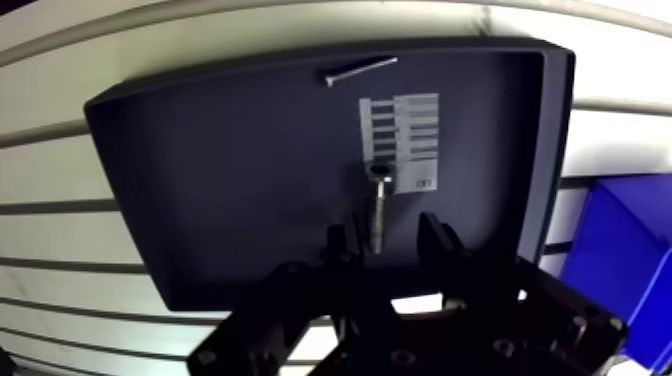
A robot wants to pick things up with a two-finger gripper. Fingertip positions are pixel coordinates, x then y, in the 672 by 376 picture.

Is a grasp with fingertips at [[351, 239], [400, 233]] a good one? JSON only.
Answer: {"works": true}

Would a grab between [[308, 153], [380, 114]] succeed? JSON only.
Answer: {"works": false, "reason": "misses"}

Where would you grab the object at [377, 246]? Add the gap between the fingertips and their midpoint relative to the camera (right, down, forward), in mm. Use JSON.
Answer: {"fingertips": [[344, 210], [405, 208]], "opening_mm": 30, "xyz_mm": [27, 9, 189]}

